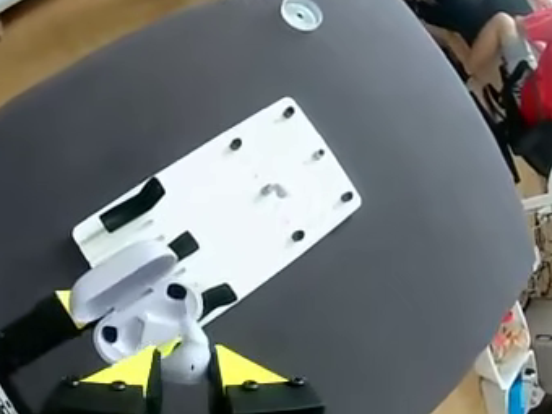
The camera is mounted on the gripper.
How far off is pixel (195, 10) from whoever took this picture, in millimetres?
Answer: 405 mm
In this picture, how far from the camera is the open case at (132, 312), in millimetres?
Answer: 127 mm
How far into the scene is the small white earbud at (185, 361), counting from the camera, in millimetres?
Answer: 101 mm
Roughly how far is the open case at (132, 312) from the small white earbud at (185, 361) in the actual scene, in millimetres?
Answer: 40 mm
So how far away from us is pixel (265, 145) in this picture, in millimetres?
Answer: 390 mm
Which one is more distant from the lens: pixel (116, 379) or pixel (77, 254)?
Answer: pixel (77, 254)
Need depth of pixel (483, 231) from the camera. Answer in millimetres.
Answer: 504 mm
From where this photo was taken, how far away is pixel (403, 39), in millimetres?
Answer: 524 mm
